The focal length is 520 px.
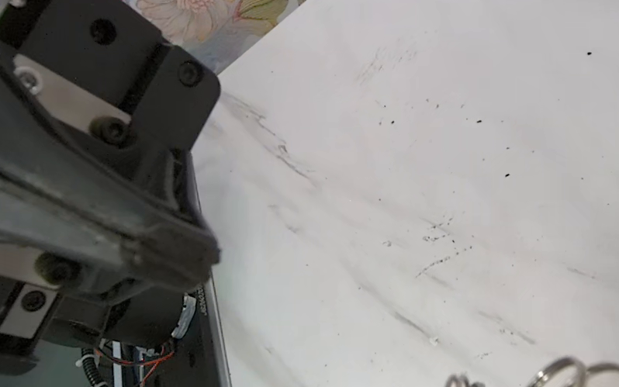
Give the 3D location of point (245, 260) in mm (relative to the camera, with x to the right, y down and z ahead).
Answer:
(-53, 58, 511)

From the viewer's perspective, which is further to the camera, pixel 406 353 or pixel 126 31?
pixel 406 353

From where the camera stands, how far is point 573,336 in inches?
11.65

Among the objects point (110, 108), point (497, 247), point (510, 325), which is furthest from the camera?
point (497, 247)

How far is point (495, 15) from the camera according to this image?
0.443 meters

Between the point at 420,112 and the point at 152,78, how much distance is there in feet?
1.046

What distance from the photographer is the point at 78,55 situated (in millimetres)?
165

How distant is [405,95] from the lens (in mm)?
473

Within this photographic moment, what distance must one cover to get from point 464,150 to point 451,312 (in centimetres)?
12.5

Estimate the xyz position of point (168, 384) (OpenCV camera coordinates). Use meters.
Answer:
(-0.113, 0.153, 0.494)

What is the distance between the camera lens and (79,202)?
0.331 ft

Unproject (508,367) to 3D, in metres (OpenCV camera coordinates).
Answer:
(0.128, 0.106, 0.316)

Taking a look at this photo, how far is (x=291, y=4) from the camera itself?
701 millimetres

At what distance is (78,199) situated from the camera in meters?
0.101

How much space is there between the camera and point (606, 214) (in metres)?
0.311

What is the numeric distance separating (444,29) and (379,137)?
4.54 inches

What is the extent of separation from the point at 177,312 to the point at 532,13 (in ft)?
1.307

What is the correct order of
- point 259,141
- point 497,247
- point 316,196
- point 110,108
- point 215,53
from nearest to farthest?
point 110,108, point 497,247, point 316,196, point 259,141, point 215,53

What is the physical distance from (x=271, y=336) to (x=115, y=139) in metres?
0.327

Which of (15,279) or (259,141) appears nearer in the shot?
(15,279)

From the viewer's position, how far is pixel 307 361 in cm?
42.1

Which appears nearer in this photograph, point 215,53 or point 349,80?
point 349,80

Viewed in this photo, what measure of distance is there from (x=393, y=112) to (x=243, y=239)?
18.1 cm
